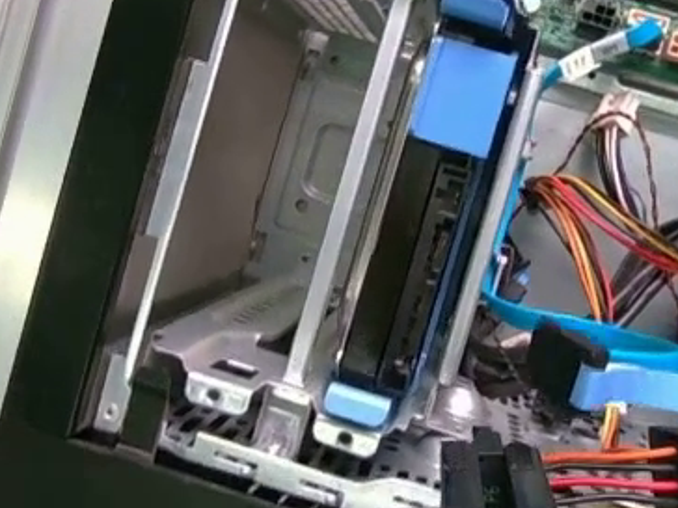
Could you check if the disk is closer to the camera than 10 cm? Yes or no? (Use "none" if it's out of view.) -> no
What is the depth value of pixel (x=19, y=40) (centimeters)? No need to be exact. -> Approximately 38 cm.
